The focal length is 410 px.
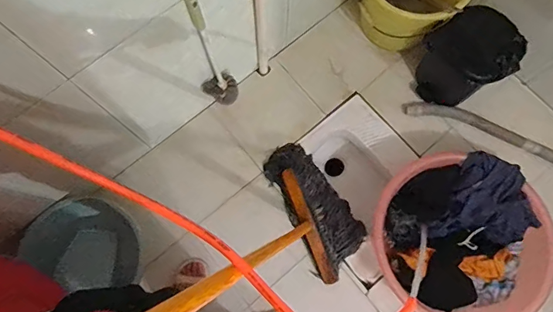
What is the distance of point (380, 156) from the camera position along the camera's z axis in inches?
60.85

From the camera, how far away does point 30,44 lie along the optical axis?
28.62 inches

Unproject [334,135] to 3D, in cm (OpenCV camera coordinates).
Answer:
(21.4, -7.6, 154.5)

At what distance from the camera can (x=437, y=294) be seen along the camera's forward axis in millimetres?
1314

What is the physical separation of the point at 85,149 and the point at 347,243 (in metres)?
0.875

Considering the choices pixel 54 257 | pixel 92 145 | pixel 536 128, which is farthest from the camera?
pixel 536 128

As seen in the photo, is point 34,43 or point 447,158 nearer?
point 34,43

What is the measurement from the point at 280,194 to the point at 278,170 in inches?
3.20

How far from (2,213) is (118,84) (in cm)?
51.8

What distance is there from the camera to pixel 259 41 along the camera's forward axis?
1312 mm

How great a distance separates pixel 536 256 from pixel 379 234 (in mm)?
455

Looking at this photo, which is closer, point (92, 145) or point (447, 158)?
point (92, 145)

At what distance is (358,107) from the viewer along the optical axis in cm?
151.8

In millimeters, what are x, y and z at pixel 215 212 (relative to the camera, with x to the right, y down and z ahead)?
(-213, 195, 1436)

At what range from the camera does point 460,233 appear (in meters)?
1.312

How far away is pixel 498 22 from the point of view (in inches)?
49.31

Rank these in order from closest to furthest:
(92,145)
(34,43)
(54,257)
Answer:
(34,43) → (92,145) → (54,257)

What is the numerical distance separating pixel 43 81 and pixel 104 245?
0.714 m

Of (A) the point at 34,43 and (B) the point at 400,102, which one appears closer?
(A) the point at 34,43

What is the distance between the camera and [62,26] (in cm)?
73.6

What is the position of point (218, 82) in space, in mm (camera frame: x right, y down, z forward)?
(-189, -236, 1319)

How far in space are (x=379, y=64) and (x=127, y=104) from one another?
35.67 inches

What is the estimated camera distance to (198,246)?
1.420 m
